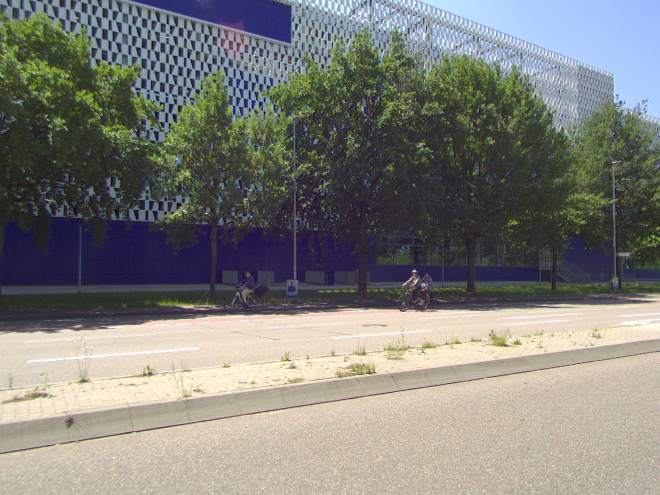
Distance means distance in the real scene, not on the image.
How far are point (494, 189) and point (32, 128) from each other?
27.1 m

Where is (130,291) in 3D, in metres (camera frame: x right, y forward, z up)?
(-11.42, 27.51, -2.44)

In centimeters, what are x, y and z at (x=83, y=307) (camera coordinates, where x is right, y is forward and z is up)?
(-1061, 2065, -250)

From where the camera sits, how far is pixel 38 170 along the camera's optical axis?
2047cm

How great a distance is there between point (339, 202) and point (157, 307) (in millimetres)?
13396

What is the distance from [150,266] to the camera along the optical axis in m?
37.7

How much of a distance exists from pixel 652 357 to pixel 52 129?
1833 centimetres

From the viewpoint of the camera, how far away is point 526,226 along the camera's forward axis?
37854 mm

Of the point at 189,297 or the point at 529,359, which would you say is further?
the point at 189,297

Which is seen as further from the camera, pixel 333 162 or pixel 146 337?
pixel 333 162

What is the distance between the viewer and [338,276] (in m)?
46.6

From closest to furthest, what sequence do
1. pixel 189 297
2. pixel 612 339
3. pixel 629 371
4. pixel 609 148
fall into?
pixel 629 371
pixel 612 339
pixel 189 297
pixel 609 148

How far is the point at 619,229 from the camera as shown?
151ft

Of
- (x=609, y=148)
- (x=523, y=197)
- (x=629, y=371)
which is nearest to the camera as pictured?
(x=629, y=371)

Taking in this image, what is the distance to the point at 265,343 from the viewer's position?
9.64 m

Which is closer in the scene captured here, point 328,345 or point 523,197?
point 328,345

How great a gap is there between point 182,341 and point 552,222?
34.0 meters

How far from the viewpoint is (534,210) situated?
35.0m

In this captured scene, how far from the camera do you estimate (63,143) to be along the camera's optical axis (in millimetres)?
17409

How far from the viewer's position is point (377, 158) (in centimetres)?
2978

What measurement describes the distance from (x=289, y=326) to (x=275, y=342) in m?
3.79

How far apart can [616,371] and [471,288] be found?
1206 inches

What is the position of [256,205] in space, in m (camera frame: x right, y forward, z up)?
(-4.55, 29.98, 2.46)
